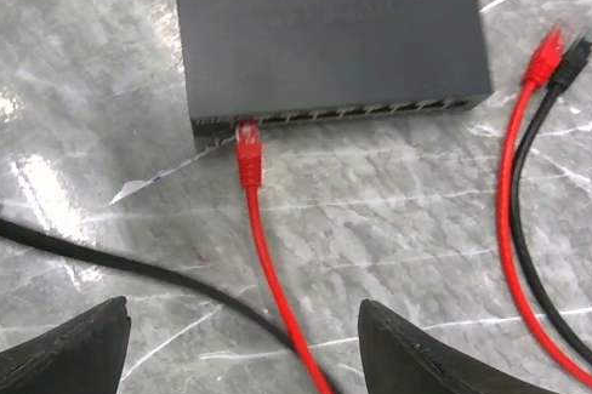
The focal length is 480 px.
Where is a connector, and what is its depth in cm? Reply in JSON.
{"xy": [246, 131], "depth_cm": 24.8}
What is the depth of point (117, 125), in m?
0.260
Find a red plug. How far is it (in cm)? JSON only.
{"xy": [546, 58], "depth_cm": 27.0}
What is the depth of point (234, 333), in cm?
26.0
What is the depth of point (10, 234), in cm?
11.8
